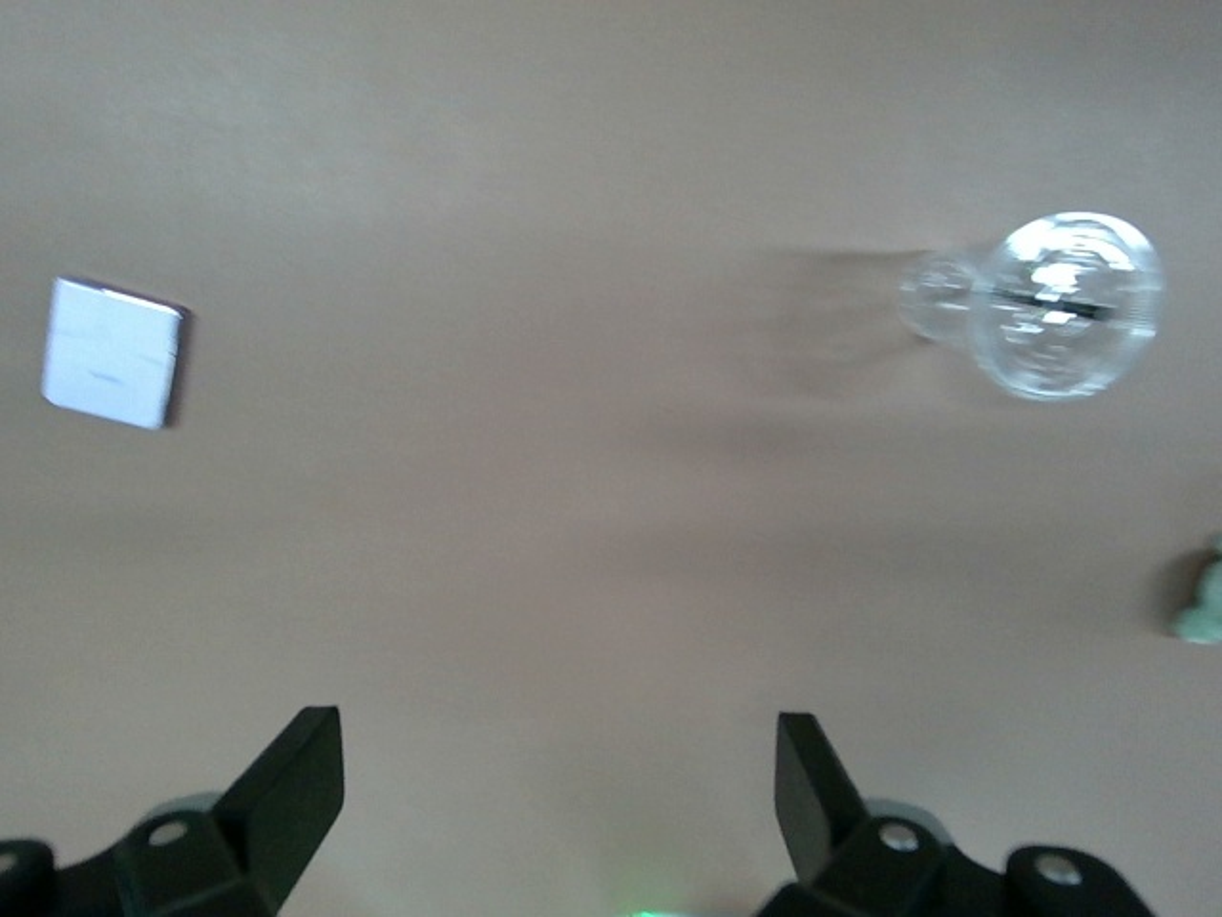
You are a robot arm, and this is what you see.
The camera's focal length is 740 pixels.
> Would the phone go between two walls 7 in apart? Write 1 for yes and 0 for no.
1
